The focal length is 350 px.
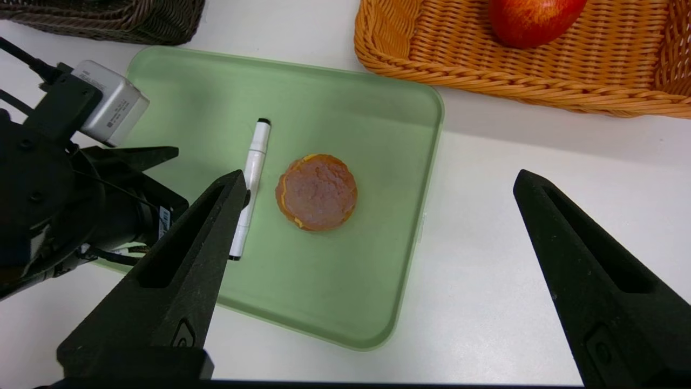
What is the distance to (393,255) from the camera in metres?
0.34

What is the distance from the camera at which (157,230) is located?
10.49 inches

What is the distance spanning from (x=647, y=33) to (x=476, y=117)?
0.539 ft

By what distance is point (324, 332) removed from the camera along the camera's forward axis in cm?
34.2

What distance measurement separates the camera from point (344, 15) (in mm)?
401

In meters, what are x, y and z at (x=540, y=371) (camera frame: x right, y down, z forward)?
(0.167, 0.152, 0.303)

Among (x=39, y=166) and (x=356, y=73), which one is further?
(x=356, y=73)

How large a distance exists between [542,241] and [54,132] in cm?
26.3

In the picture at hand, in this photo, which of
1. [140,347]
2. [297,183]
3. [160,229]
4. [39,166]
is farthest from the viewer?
[297,183]

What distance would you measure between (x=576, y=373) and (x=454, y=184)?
0.19 metres

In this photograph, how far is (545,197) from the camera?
3.79 inches

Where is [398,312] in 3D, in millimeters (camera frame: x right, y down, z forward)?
(47, 108, 328)

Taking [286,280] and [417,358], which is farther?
[286,280]

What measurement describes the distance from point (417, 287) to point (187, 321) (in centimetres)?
28.3

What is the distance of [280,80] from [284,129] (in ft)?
0.20

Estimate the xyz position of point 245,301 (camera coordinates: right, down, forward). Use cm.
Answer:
(-10.6, 10.9, 36.2)

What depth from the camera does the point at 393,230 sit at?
34.7cm

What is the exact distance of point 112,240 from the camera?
247 mm

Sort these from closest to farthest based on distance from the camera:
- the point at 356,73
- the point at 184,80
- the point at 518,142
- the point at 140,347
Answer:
the point at 140,347 → the point at 518,142 → the point at 356,73 → the point at 184,80

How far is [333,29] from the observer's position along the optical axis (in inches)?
15.74

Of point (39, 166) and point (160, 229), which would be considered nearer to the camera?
point (39, 166)

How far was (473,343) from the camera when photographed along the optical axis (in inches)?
12.46

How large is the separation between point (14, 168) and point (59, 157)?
0.066 ft
